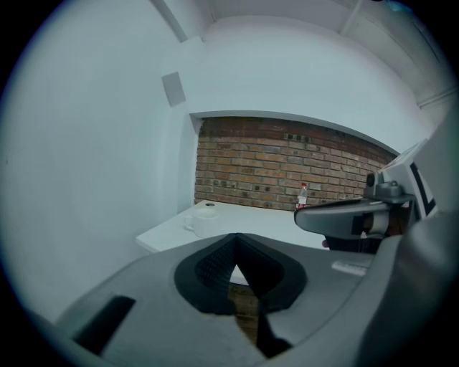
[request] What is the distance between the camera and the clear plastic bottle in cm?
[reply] ~63.7 centimetres
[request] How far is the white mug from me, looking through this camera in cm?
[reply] ~36.4 centimetres
